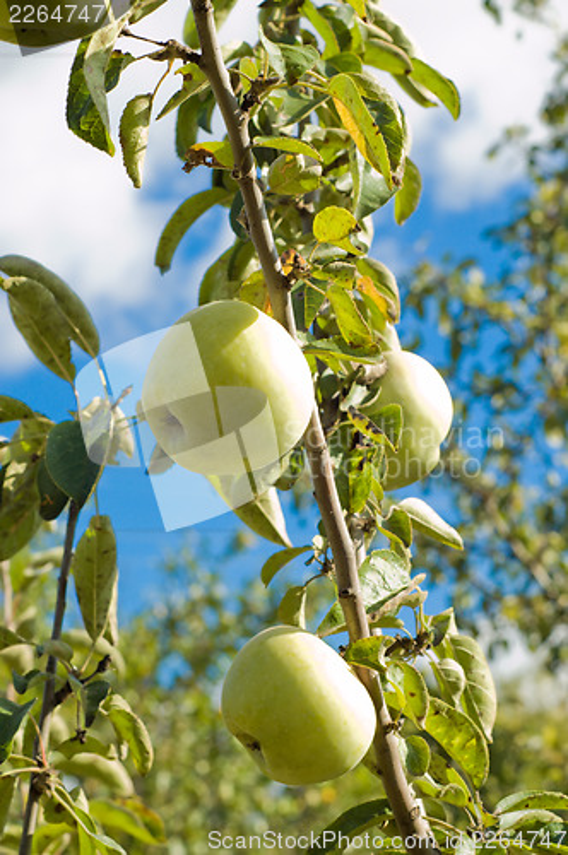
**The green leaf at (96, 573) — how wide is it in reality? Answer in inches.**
0.9 inches wide.

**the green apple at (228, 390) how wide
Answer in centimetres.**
Somewhere near 6.8 centimetres.

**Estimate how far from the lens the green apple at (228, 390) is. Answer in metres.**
About 0.504 metres from the camera.

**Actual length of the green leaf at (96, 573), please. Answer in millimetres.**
Best guess, 63 millimetres.

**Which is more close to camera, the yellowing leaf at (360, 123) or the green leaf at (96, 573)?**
The yellowing leaf is nearer.

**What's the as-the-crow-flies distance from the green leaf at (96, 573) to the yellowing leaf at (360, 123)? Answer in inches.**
It comes to 10.5 inches.

